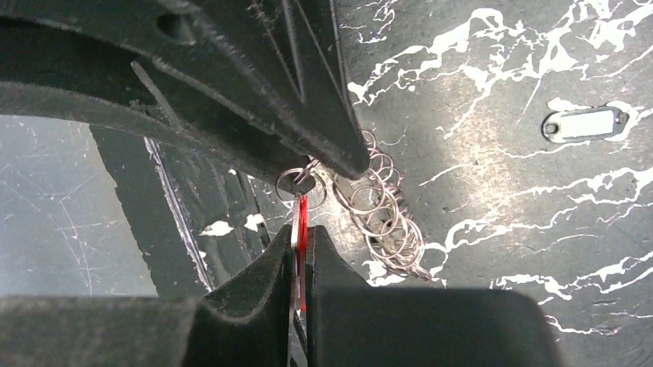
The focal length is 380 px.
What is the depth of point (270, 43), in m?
0.10
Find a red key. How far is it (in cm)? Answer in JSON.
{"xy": [301, 215], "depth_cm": 13.0}
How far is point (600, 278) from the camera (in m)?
0.27
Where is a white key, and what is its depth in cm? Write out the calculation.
Position in the image: (585, 125)
Edge pixels: (583, 109), (587, 140)
Span in pixels = sqrt((587 - 583)**2 + (140 - 109)**2) = 31 px
Physical span ~ 2.1 cm
Depth = focal length * physical span / span in pixels = 380 * 2.1 / 31 = 25.7 cm
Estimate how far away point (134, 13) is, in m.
0.07
